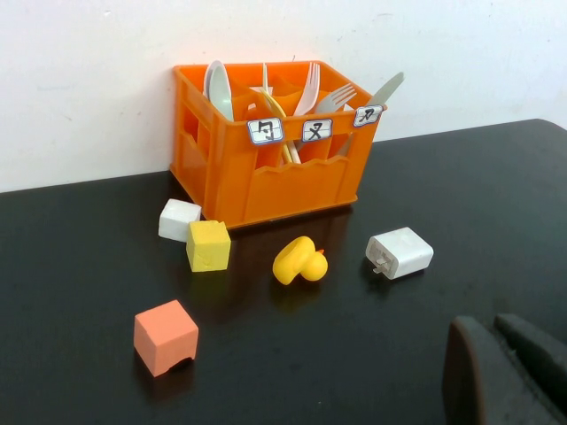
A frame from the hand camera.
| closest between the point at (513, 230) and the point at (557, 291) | The point at (557, 291). |
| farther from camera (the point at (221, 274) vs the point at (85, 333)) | The point at (221, 274). |
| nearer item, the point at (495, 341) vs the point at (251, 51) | The point at (495, 341). |
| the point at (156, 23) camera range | 55.4 cm. |
